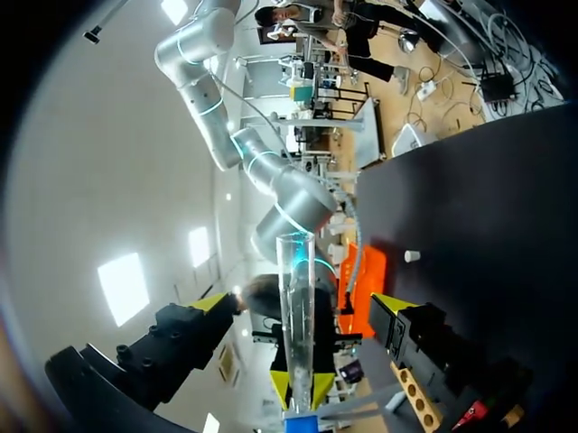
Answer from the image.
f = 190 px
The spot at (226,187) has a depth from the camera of 4200 millimetres.
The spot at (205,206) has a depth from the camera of 3313 millimetres.
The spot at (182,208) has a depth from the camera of 2518 millimetres.
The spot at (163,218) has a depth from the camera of 2027 millimetres.
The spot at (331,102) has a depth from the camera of 3984 millimetres.
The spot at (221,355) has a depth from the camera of 3092 millimetres.
